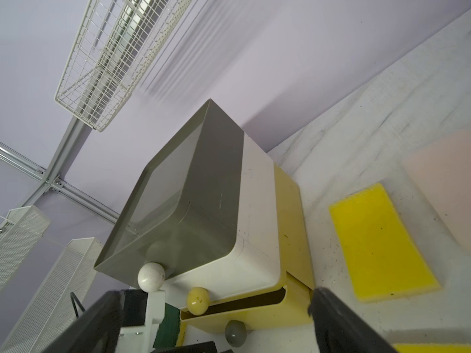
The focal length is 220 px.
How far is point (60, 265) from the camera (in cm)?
64.6
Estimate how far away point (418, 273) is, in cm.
20.4
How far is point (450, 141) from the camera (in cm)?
23.8
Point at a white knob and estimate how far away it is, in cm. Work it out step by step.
Position in the image: (150, 273)
Edge pixels: (137, 277), (164, 277)
Apparent size = 164 − 137 = 27 px
Physical size ≈ 2.7 cm
Distance = focal length × physical size / apparent size = 220 × 2.7 / 27 = 22.0 cm
